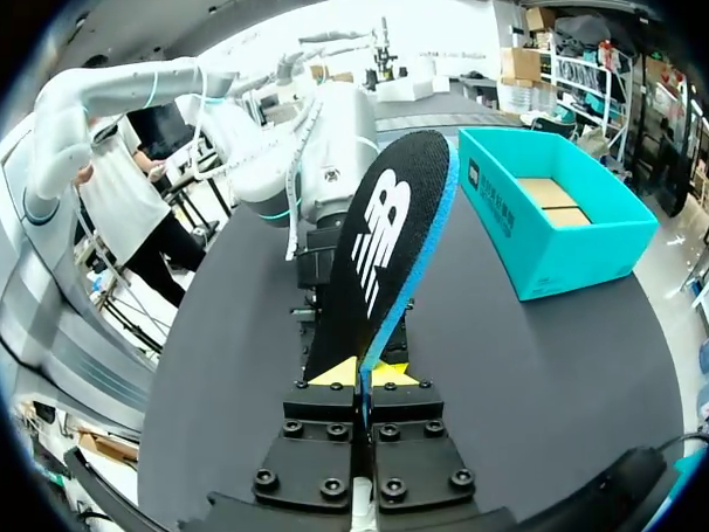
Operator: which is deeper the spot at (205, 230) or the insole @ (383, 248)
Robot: The spot at (205, 230).
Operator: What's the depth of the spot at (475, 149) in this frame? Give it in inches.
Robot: 15.2 in.
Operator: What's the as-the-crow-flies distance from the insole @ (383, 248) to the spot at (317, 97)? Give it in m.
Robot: 0.258 m.
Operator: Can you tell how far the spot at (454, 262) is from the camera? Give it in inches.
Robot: 14.9 in.
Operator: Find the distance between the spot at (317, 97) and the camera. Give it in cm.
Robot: 25.2 cm.
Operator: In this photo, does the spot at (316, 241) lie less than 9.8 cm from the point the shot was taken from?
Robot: No.
